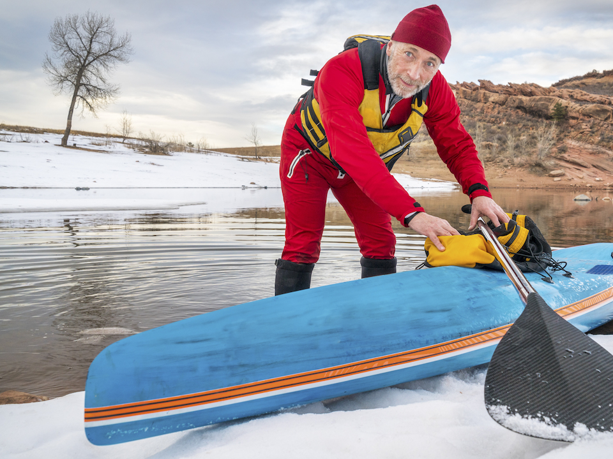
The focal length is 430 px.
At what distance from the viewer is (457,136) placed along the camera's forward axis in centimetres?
266

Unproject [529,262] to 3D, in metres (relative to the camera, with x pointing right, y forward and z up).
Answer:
(1.38, 2.56, -0.21)

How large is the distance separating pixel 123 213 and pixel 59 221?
1.65 m

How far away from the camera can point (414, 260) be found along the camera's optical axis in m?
4.91

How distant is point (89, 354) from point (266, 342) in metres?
1.35

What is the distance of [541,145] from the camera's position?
31.6m

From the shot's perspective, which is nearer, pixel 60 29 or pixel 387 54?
pixel 387 54

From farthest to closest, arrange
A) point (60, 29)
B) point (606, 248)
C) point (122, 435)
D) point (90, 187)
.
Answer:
point (60, 29) > point (90, 187) > point (606, 248) > point (122, 435)

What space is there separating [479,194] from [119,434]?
7.02 ft

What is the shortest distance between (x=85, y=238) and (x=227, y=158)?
23.3m

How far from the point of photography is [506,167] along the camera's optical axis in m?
31.7

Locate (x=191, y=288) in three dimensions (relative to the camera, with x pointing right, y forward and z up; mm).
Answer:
(-1017, 3837, -523)

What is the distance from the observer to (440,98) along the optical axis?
2.55 metres

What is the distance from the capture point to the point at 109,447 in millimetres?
1567

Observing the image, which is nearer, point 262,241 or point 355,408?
point 355,408

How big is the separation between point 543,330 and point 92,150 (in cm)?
2483

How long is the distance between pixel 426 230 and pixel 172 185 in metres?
17.7

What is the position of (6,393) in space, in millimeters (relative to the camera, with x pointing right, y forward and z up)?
(-1307, 1932, -717)

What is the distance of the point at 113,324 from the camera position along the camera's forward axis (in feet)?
9.63

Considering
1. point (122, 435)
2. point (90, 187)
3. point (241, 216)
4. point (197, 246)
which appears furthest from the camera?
point (90, 187)

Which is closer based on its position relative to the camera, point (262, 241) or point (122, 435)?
point (122, 435)

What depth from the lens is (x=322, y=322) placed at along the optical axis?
1.80 m

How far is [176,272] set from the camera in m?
4.37
